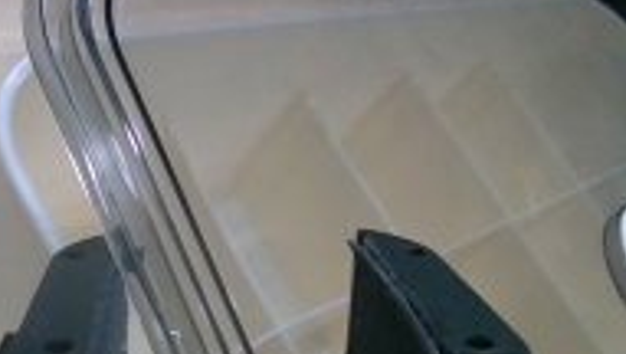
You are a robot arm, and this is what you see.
Query: The spot at [204, 303] is how far from the camera? Report lengths in meters.
Result: I'd say 0.088 m.
Query: Work out how far the spot at [296, 67] is from the spot at [352, 18]. Report lengths in meters.
Result: Close to 0.021 m.
Query: I'm trying to tell which is farther from the camera, the spot at [34, 244] or the spot at [296, 67].
Result: I think the spot at [296, 67].
Query: Is the spot at [388, 303] farther from the camera than the spot at [512, 54]? Write 1 for yes and 0 for no.
Result: 0
Query: Is the spot at [480, 93] further back in the scene than the spot at [352, 18]? Write 1 for yes and 0 for no.
Result: 1
Query: Between the spot at [34, 244] and the spot at [204, 303], what's the distance? Report lengths in meters.
Result: Just about 0.034 m.
